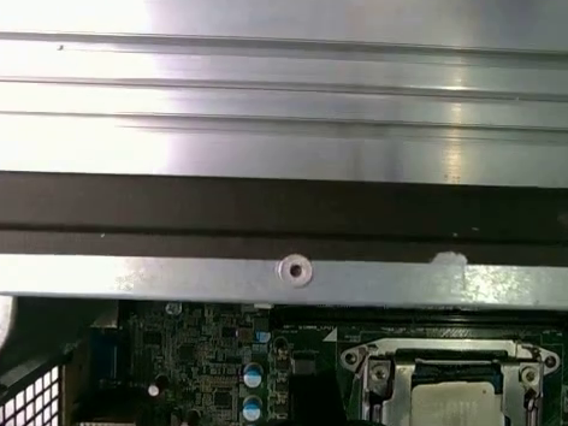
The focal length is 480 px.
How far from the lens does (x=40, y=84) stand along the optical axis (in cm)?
24.5

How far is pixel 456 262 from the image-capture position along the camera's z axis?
0.071 metres

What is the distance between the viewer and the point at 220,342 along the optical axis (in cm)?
21.9

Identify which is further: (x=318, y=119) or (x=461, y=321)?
(x=318, y=119)

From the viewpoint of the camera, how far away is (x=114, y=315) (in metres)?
0.194

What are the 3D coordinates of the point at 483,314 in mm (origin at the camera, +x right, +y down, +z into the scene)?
(92, 47, 221)

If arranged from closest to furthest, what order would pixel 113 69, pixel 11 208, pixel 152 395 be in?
pixel 11 208, pixel 152 395, pixel 113 69

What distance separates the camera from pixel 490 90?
9.89 inches

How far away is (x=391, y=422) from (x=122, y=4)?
24.1cm

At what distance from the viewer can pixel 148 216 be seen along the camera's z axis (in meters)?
0.069

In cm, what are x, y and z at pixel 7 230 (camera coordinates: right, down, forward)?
(-4.1, 0.3, 7.0)

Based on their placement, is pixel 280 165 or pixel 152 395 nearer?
pixel 152 395

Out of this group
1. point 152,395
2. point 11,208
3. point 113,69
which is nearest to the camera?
point 11,208

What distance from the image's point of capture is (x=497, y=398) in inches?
8.50

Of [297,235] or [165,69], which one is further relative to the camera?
[165,69]

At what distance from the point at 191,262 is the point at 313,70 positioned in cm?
19.7

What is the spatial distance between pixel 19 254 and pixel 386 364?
0.180 m

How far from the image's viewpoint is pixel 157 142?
9.84 inches

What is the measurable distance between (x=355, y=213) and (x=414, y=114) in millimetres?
199

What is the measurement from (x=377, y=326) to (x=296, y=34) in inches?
5.95

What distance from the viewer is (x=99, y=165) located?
249mm

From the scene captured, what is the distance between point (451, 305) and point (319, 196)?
0.084 ft

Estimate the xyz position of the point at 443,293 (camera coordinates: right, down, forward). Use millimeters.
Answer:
(24, 12, 71)
